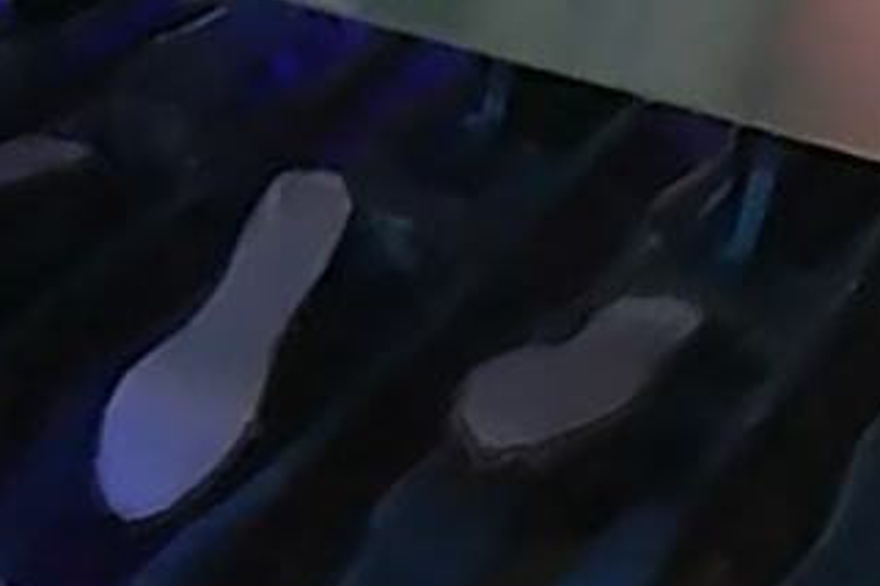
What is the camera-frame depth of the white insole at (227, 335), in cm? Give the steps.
Opposite edges: (346, 189), (105, 506)
True span across the line of sight ~ 20.8 cm
Apparent span = sqrt((346 - 105)**2 + (506 - 189)**2) = 398 px
Focal length ~ 1780 px
Depth = focal length * true span / apparent span = 1780 * 20.8 / 398 = 93.0 cm
